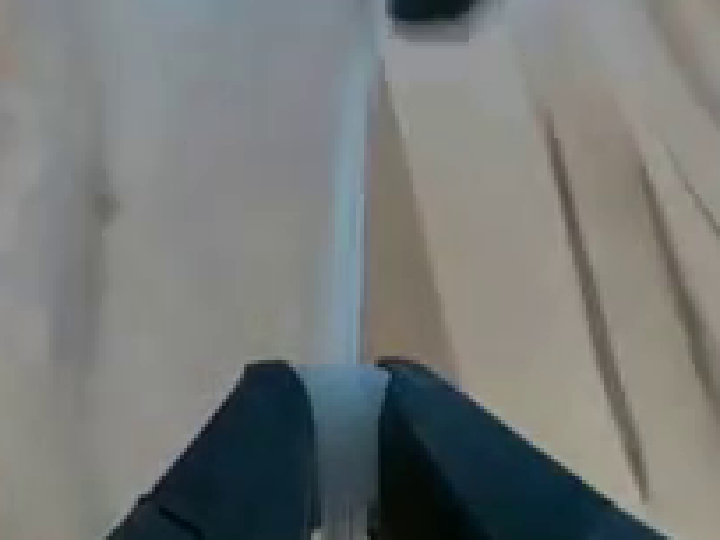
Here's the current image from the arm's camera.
Out of the point at (277, 492) and the point at (210, 224), the one further from the camera is the point at (210, 224).
The distance from the camera to the point at (718, 75) is 44.9 cm.
Checking the point at (390, 386) against the point at (608, 375), the one with less depth is the point at (390, 386).
Relative to the camera, the point at (58, 294) sits at a depth of 27.9 cm.
